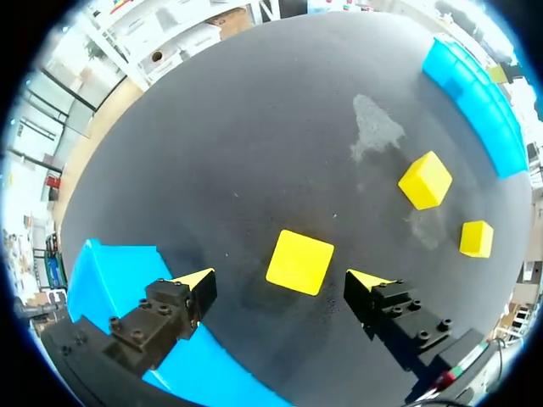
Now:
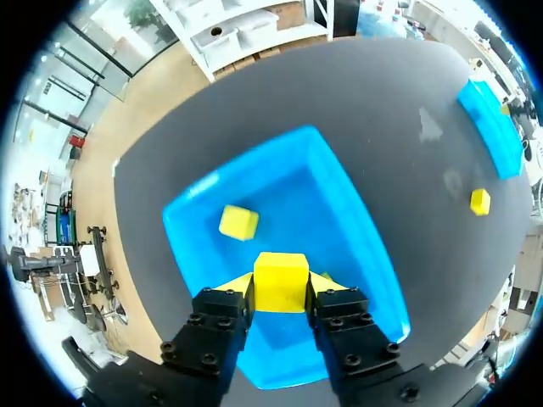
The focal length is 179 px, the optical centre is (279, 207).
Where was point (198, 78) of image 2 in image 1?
hidden
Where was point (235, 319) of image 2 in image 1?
on the gripper
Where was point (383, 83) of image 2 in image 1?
[283, 74]
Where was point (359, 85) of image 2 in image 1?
[237, 92]
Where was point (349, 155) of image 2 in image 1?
[204, 231]
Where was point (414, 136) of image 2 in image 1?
[339, 155]
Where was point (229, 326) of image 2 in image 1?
on the gripper
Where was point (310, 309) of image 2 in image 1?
on the gripper
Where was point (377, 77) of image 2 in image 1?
[274, 68]
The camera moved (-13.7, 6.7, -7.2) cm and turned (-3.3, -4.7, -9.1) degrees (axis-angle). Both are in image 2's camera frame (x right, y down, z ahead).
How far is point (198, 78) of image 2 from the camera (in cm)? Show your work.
Same point in image 1: hidden, so can't triangulate
Depth by eye ≈ 117.1 cm
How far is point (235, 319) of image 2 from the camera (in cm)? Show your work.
Same point in image 1: it moves with the camera, so can't triangulate
Depth by eye ≈ 7.2 cm
